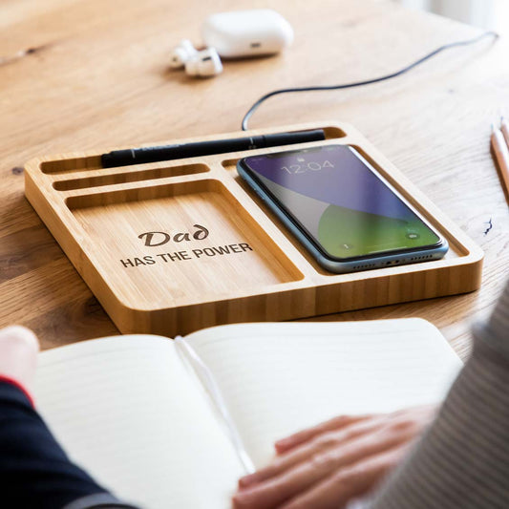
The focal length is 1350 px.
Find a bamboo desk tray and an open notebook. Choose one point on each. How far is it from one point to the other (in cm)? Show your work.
Bamboo desk tray: at (220, 241), depth ≈ 80.5 cm
Open notebook: at (224, 398), depth ≈ 67.4 cm
Difference across the image ≈ 8.0 cm
Depth difference = 80.5 − 67.4 = 13.1 cm
Straight-line distance = √(difference across the image² + depth difference²) = √(8.0² + 13.1²) = 15.3 cm
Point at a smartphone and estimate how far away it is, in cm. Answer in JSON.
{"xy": [342, 209], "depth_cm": 81.6}
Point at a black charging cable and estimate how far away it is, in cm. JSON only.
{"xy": [370, 80], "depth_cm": 105.8}
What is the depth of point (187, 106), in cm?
99.9
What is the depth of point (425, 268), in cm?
77.2
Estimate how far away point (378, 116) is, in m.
1.00
